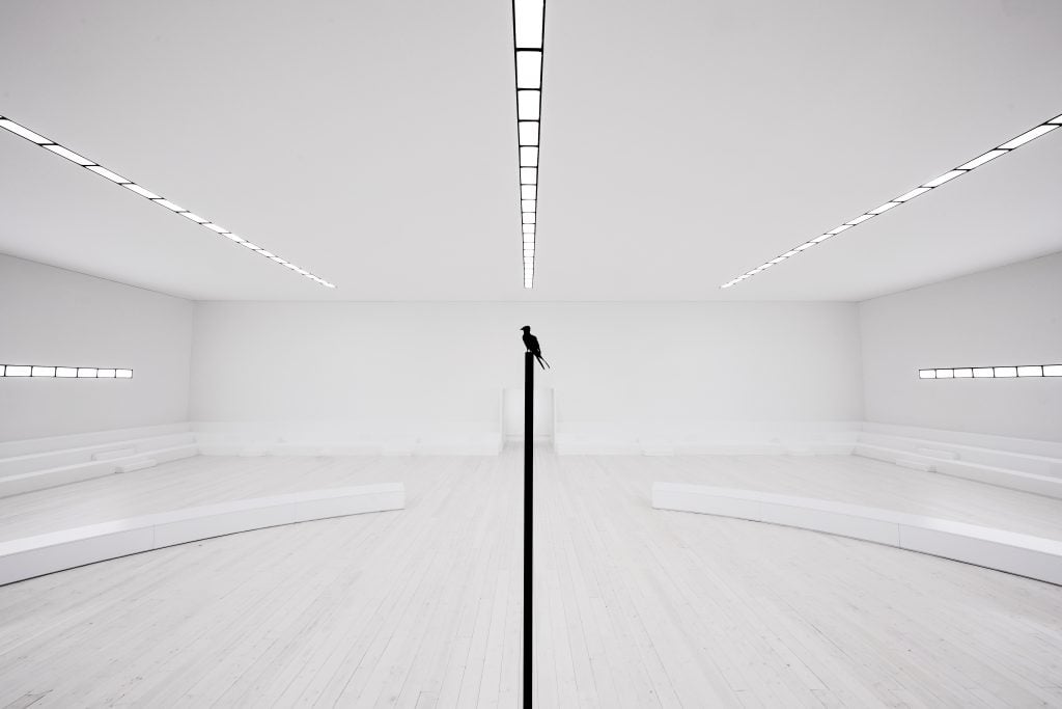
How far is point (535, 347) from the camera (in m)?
1.408
